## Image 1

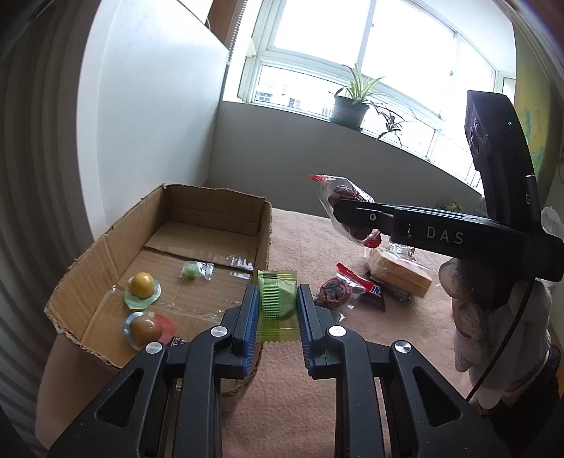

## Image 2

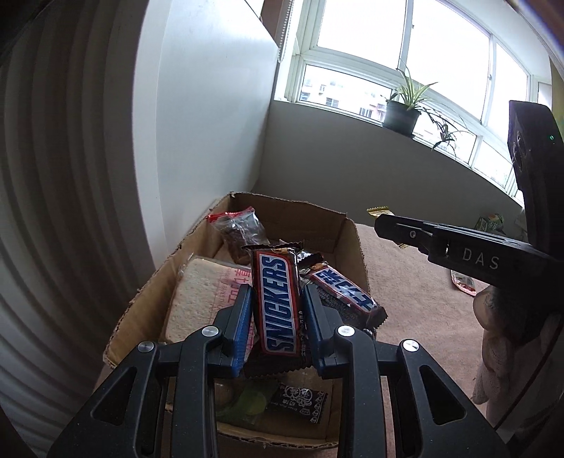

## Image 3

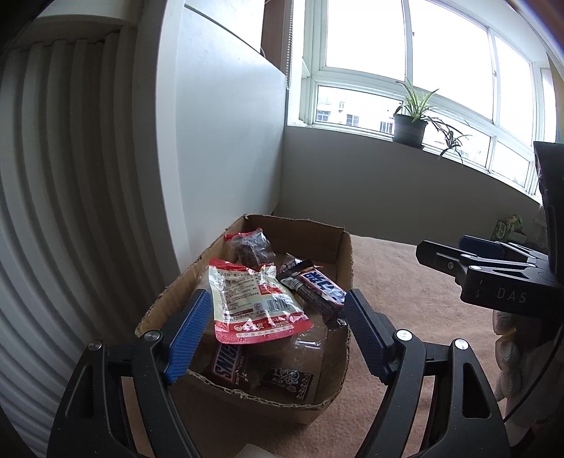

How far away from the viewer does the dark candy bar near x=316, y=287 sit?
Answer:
18.9 cm
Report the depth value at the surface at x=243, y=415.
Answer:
13.7 cm
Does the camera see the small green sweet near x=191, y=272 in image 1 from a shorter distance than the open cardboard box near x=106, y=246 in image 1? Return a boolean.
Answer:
false
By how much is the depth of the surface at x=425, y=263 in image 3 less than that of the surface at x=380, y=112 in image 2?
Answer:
111.6 cm
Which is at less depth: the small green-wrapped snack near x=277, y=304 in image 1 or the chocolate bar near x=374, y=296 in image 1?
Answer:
the small green-wrapped snack
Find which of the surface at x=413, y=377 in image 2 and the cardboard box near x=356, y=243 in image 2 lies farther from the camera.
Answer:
the cardboard box near x=356, y=243 in image 2
